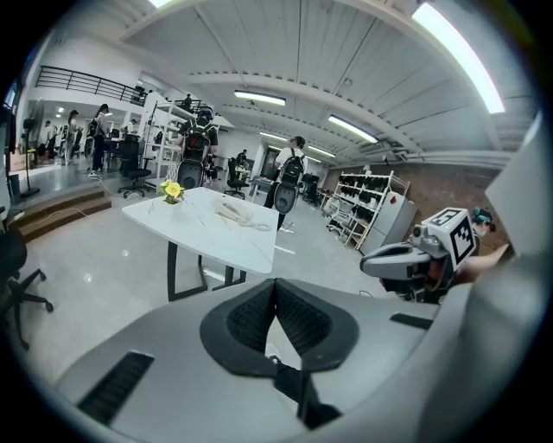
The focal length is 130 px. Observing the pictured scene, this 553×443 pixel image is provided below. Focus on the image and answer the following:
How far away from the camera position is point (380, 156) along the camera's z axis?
3004 millimetres

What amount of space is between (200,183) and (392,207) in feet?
11.436

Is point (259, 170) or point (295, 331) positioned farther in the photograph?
point (259, 170)

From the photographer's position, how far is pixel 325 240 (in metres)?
2.826

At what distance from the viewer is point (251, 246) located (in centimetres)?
50.5

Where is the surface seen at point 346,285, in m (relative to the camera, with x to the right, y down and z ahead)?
(0.987, 0.932, 1.556)

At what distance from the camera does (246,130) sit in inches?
179.35

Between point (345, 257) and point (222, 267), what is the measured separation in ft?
7.311

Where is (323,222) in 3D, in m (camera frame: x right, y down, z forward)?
(1.575, 0.134, 4.122)

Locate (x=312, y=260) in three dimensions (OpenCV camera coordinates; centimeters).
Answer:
(57.1, 64.2, 193.1)

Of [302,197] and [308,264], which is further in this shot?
[302,197]

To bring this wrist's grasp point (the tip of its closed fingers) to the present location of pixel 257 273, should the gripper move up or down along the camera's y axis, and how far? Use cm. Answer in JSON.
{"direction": "down", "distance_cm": 12.2}

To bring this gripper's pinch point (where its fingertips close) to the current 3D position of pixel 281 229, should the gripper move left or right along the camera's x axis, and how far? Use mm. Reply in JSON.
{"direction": "right", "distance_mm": 106}

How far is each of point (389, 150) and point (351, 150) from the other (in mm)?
1880

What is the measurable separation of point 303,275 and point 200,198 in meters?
1.416

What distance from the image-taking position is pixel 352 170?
15.762 ft

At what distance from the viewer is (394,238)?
6.964ft

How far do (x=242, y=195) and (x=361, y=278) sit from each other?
11.777ft

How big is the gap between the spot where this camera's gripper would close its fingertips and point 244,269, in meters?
0.321

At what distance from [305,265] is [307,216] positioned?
2.555 metres

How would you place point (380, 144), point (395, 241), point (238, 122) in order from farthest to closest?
point (238, 122)
point (380, 144)
point (395, 241)

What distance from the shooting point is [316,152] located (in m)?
4.992

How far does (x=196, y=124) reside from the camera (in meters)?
1.322

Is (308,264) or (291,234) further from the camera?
(291,234)

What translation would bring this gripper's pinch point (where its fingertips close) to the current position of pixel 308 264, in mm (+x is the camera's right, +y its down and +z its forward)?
(462, 608, 1688)

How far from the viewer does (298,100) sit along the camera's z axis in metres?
2.520

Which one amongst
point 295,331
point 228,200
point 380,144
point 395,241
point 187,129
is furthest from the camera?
point 380,144
